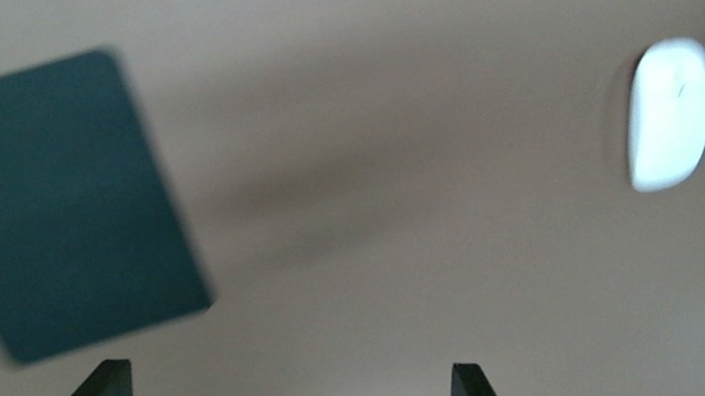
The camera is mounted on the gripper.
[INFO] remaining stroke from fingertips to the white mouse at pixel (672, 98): 24.9 cm.
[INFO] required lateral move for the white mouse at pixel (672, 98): Right.
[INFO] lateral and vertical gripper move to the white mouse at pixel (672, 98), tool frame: Right 27.0 cm; up 9.5 cm.
